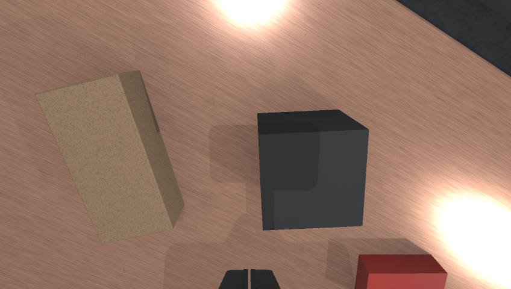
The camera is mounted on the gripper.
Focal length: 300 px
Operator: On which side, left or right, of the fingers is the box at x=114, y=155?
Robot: Left.
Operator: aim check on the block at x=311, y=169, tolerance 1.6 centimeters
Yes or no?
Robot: No.
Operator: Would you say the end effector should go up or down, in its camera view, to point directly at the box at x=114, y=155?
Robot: Up.
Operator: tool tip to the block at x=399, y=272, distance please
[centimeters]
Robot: 18 centimeters.
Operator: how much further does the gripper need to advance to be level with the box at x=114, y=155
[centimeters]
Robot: 9 centimeters.
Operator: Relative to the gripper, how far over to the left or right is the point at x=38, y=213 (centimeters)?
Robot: Left by 17 centimeters.
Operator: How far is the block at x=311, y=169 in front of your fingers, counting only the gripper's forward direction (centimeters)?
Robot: 7 centimeters.
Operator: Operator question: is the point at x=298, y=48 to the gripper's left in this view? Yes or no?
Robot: No.
